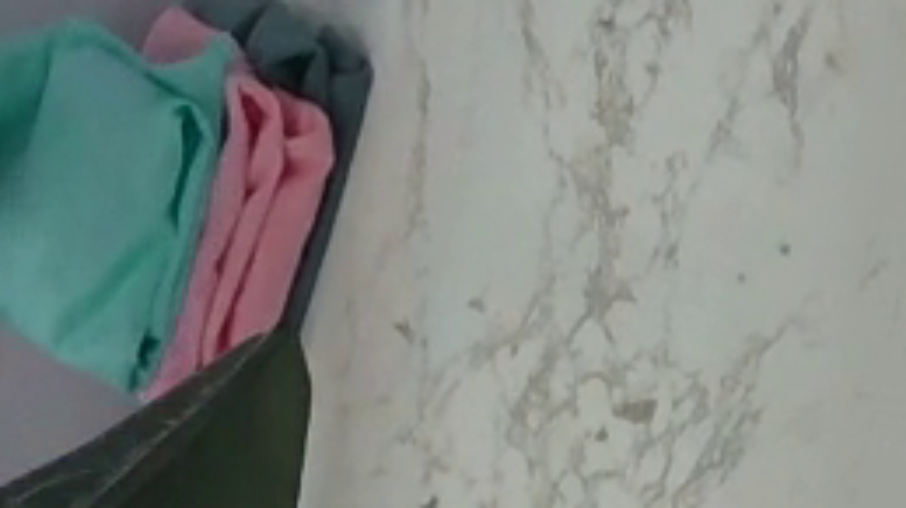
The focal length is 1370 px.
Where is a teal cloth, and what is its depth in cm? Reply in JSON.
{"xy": [71, 236], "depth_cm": 71.2}
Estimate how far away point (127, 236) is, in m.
0.710
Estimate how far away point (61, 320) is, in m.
0.710
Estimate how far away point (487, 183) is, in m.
0.606
